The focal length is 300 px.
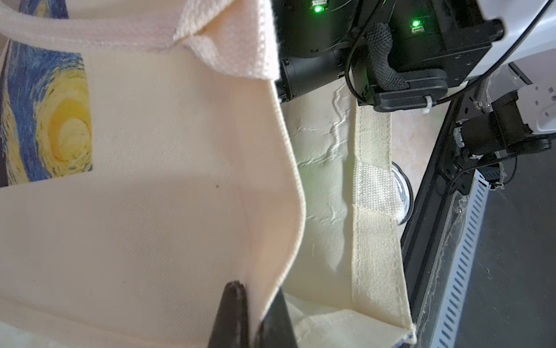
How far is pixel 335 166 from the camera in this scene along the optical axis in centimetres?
28.6

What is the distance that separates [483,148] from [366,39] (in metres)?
0.458

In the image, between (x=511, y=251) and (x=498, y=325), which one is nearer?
(x=498, y=325)

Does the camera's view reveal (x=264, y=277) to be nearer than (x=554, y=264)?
Yes

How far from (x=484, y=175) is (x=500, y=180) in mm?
40

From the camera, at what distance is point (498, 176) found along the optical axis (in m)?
0.612

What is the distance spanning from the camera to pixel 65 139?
0.130m

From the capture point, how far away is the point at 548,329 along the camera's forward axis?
1.901 ft

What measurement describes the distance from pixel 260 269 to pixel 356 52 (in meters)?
0.162

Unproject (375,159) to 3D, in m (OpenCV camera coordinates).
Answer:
(0.084, -0.014, 0.281)

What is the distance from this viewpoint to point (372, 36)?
7.47 inches

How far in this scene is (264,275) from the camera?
0.087m

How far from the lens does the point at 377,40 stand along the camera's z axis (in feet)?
0.627

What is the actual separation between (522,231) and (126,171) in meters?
0.700

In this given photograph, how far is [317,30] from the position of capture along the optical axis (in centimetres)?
15.8

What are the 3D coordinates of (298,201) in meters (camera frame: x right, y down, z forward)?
(0.005, 0.006, 0.079)

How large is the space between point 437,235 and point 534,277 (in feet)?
0.713

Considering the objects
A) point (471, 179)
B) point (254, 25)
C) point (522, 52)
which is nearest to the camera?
point (254, 25)

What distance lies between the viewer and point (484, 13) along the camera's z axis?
18.7 centimetres

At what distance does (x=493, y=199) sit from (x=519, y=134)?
152 millimetres

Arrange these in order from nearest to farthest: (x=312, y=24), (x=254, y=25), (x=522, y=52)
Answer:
(x=254, y=25), (x=312, y=24), (x=522, y=52)

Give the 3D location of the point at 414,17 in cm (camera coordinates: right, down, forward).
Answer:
(8.6, -9.4, 19.2)

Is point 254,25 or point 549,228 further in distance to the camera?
point 549,228
